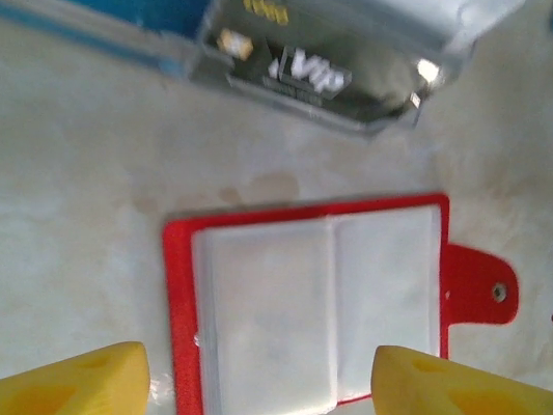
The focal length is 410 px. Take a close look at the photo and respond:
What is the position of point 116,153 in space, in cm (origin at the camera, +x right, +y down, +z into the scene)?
(-6.4, -2.2, 16.1)

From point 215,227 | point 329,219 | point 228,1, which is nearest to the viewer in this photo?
point 228,1

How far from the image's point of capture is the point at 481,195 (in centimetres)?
24.7

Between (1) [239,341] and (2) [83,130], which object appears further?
(1) [239,341]

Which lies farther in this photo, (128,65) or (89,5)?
(128,65)

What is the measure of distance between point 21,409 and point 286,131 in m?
0.151

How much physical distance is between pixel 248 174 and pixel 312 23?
0.071m

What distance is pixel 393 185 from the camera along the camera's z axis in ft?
0.719

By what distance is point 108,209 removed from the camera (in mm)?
161

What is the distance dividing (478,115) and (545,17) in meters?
0.079

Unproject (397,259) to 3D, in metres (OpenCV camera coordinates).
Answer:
(0.062, 0.027, 0.213)

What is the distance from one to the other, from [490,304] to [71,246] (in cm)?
21.8

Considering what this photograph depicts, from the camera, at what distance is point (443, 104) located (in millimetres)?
228

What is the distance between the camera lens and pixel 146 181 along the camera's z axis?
0.167m

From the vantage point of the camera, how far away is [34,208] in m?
0.150

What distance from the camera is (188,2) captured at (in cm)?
13.3

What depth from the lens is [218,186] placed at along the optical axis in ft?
0.589

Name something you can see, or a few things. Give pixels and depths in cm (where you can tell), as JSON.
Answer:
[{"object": "clear case", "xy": [454, 21]}, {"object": "dark card", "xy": [289, 77], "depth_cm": 16.4}]
